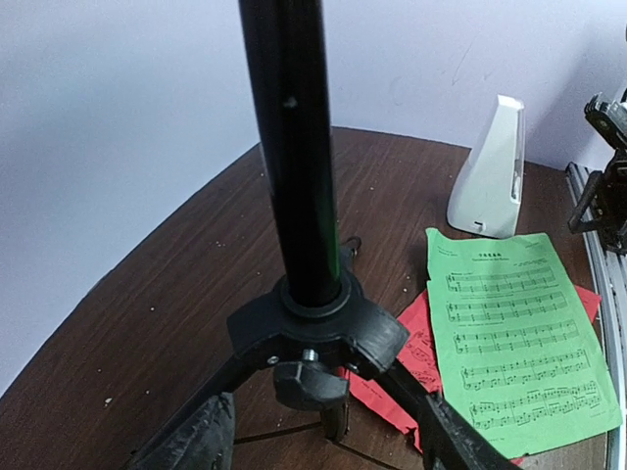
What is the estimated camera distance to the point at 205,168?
615 millimetres

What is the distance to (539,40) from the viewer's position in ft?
1.61

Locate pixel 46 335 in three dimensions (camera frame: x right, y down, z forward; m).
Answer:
(-0.411, 0.135, 0.358)

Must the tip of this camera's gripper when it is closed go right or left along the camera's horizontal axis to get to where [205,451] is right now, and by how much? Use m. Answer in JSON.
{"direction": "left", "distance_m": 0.032}

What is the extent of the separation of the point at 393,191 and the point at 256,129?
37.3 cm

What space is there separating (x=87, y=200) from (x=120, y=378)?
0.864 ft

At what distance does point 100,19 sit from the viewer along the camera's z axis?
1.065 feet

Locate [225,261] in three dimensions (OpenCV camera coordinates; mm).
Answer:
(-138, 24, 454)

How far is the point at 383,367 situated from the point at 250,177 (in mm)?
571

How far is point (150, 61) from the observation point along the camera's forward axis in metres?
0.43

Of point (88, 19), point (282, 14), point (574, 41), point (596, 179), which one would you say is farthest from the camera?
point (574, 41)

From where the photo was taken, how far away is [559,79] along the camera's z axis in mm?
517

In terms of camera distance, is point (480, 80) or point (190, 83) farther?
point (480, 80)

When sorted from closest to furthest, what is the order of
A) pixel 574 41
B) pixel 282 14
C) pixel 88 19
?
pixel 282 14, pixel 88 19, pixel 574 41

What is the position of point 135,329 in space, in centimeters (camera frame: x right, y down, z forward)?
(-24.2, 11.0, 37.1)

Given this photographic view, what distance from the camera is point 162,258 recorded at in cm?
46.7

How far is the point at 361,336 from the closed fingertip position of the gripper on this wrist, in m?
0.03

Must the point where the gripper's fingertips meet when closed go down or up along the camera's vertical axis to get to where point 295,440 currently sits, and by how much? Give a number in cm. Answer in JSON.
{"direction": "down", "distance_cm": 12.9}

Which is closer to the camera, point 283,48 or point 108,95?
point 283,48

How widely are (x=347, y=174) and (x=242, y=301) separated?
32.2cm

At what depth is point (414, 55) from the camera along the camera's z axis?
0.64 metres

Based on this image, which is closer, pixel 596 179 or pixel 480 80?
pixel 596 179

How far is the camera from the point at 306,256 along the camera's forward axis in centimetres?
10.0

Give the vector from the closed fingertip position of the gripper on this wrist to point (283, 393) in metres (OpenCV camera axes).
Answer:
(-0.014, -0.003, 0.008)

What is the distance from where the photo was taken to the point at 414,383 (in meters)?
0.12

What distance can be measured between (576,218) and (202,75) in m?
0.63

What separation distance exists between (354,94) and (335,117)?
91mm
